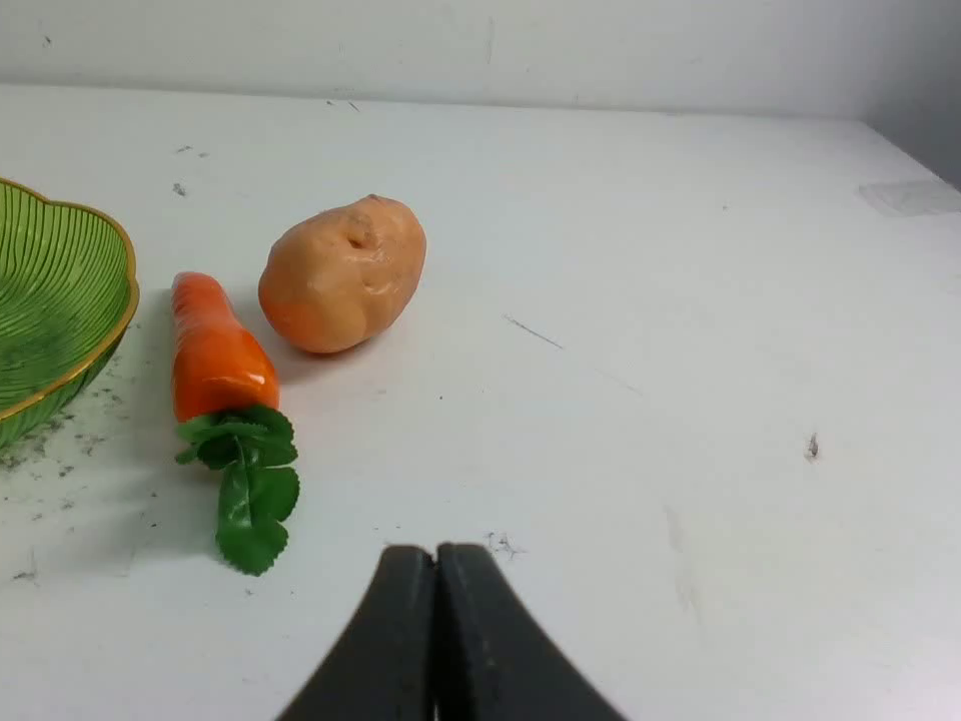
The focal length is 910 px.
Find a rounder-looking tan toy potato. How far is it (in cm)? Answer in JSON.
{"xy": [344, 273], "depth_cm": 38.4}
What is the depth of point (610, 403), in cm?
41.0
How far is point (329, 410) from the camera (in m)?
0.392
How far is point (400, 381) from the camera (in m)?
0.414
